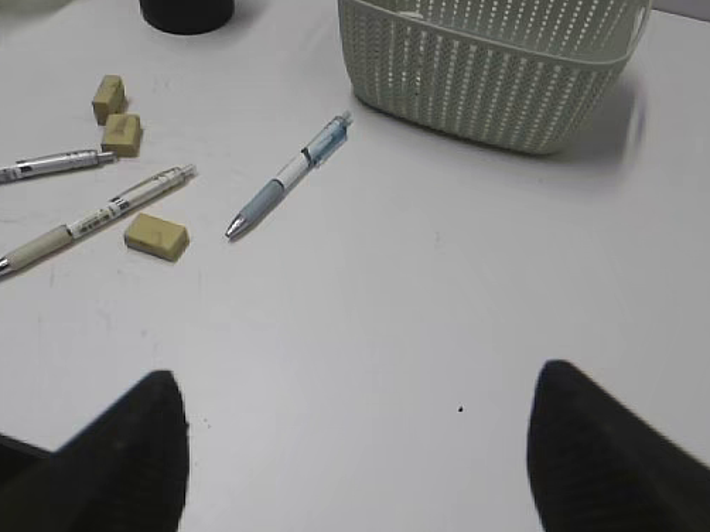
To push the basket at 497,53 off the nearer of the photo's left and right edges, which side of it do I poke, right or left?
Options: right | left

left

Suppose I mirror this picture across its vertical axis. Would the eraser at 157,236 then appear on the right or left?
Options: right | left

right

